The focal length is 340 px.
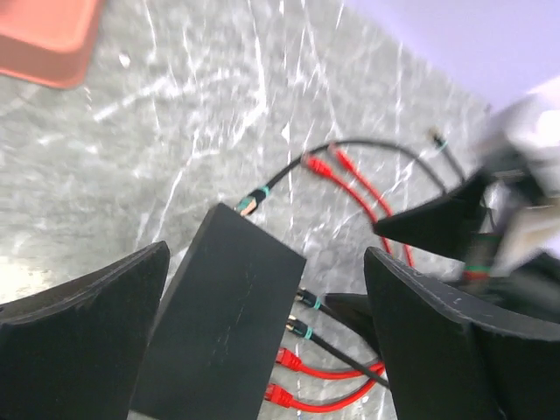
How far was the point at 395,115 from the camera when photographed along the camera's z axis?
1.787ft

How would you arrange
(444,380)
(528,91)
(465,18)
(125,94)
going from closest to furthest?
(444,380), (125,94), (465,18), (528,91)

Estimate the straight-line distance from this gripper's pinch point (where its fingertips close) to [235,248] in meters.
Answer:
0.134

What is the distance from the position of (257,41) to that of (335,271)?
28.5 cm

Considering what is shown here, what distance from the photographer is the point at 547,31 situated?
0.623m

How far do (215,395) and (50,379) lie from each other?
0.189m

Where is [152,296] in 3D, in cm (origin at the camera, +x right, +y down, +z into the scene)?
(-4.9, 3.2, 13.2)

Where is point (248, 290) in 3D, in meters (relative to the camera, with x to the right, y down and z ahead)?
(-0.024, 0.063, 0.276)

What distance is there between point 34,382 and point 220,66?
350mm

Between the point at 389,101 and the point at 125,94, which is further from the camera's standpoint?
the point at 389,101

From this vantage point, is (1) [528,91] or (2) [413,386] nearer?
(2) [413,386]

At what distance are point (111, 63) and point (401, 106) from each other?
0.444 meters

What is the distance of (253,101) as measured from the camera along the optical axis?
0.374 meters

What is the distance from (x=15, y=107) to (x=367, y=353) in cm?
38.2

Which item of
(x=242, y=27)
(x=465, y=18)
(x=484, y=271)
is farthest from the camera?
(x=465, y=18)

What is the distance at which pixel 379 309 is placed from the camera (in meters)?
0.124

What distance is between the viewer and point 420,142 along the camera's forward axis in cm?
56.8

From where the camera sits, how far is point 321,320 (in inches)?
13.44

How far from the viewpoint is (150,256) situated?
128 millimetres

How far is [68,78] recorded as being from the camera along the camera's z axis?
0.850 feet

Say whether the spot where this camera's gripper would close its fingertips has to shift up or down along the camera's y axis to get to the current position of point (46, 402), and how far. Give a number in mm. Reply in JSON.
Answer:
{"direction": "down", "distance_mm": 24}

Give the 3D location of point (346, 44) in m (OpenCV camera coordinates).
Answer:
(0.105, -0.258, 0.523)

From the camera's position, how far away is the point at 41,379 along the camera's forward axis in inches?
2.80

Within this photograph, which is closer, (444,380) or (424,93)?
(444,380)

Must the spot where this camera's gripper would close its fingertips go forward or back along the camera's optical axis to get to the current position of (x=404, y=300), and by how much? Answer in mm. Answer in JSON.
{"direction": "back", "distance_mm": 50}

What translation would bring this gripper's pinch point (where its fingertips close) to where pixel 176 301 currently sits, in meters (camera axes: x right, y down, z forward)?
(-0.066, 0.045, 0.091)

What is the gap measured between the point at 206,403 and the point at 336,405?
0.459ft
